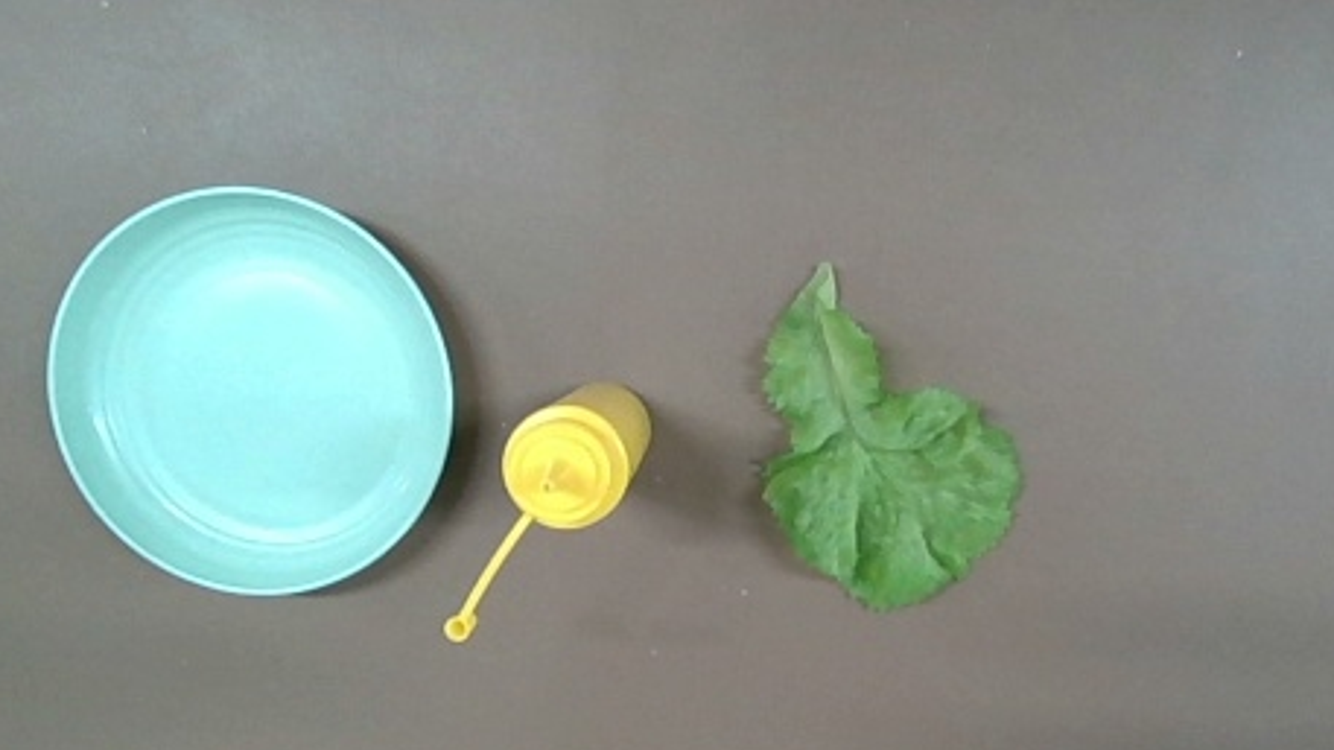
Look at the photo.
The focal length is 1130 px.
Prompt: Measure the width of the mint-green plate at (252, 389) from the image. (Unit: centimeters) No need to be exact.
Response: 20 centimeters

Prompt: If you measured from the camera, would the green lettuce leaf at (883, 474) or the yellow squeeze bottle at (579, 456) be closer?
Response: The yellow squeeze bottle

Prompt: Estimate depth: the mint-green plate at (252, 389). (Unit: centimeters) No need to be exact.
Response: 56 centimeters

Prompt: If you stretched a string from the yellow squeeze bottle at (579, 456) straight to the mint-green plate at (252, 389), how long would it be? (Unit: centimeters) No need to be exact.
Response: 24 centimeters

